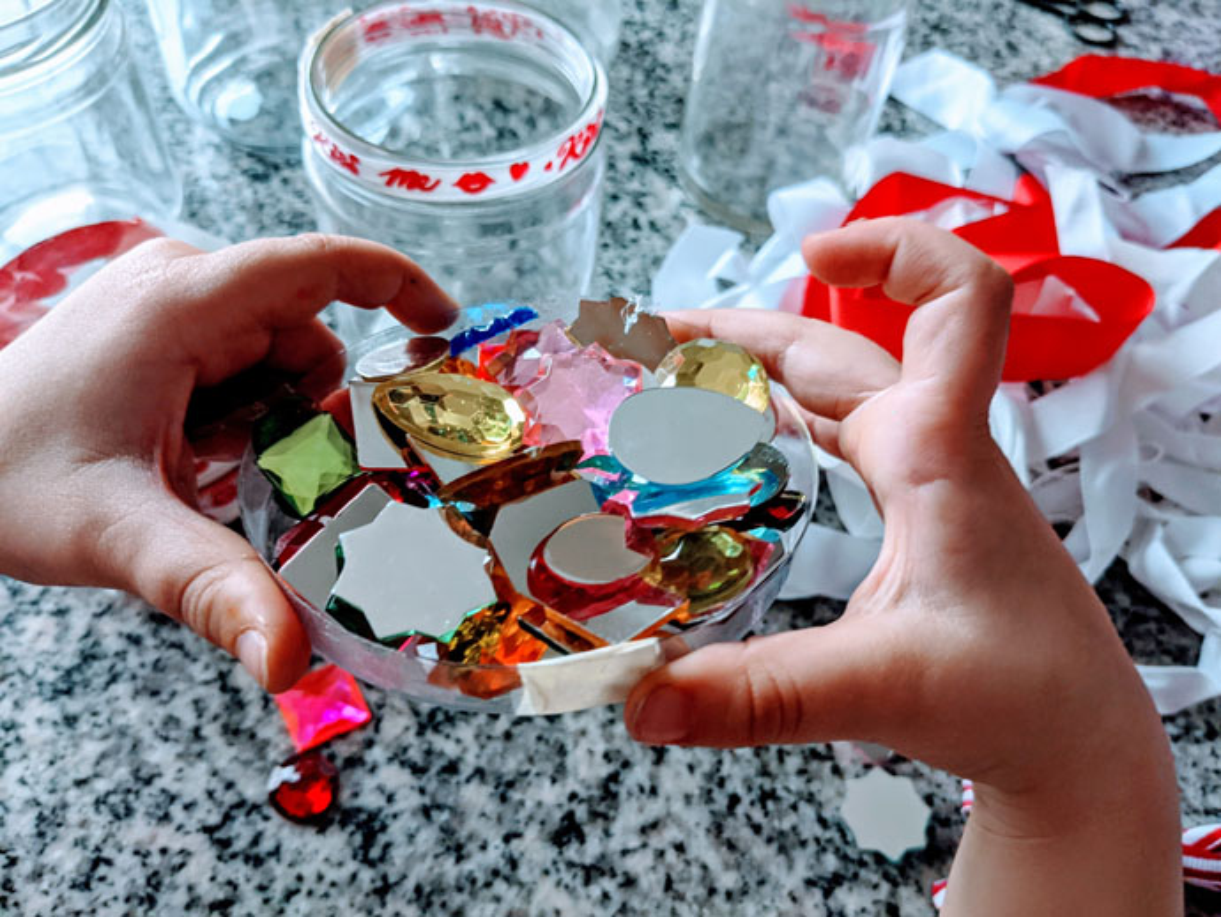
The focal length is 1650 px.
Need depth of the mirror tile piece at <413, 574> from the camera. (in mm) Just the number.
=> 317
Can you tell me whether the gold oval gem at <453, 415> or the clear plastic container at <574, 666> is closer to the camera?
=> clear plastic container
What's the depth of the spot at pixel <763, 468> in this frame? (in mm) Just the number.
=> 342
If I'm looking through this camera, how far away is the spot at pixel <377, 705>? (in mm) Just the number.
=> 387
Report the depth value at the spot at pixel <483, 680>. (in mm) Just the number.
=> 300
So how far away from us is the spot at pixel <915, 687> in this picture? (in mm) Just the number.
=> 306
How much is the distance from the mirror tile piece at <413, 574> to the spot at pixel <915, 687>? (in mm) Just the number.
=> 97
